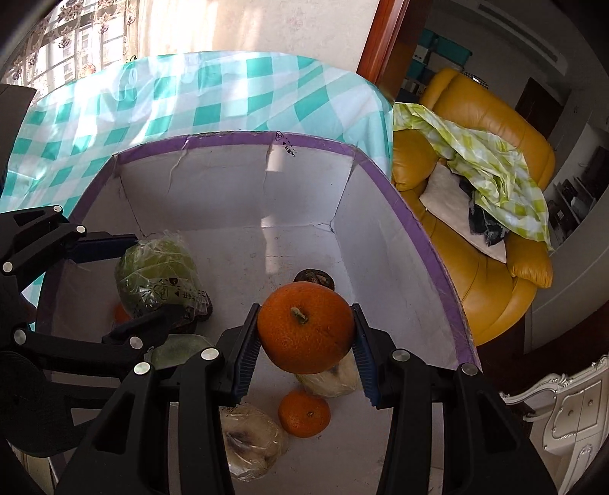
Question: Measure the width of the fruit at <305, 323> from the image. Give it in cm.
Answer: 4.1

Question: Depth of the yellow leather armchair from the viewer in cm?
Answer: 60.6

Question: I'm wondering how far the yellow leather armchair at <495, 293> is from the fruit at <305, 323>. Give it in cm.
Answer: 84.2

Question: Estimate the camera's range to the fruit at <305, 323>. Give it in cm.
Answer: 8.9

